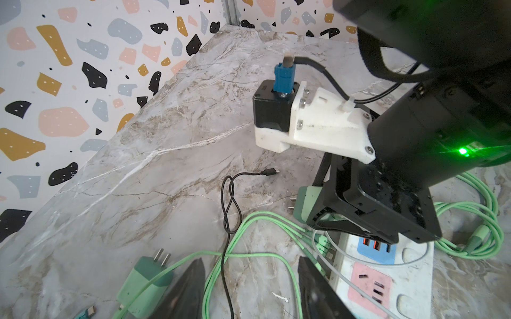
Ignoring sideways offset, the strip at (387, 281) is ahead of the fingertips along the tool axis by 4.2 centimetres.
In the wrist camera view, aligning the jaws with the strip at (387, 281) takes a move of 12.9 centimetres to the right and 8.1 centimetres down.
